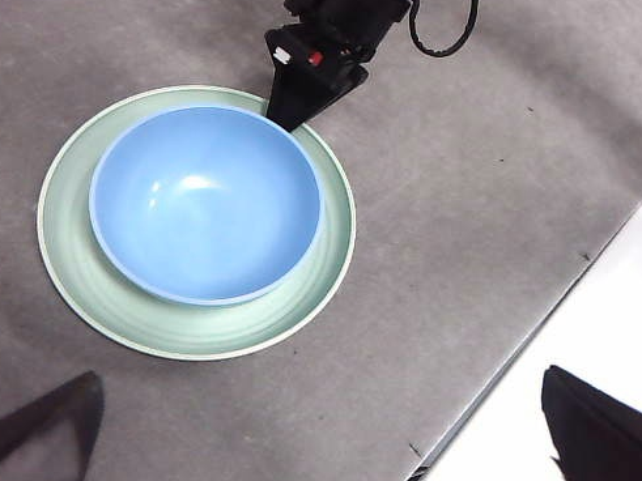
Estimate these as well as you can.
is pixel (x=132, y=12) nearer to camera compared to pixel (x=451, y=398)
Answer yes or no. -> no
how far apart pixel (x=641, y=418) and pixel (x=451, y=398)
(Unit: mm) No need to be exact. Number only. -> 299
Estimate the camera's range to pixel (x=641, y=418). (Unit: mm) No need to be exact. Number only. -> 96
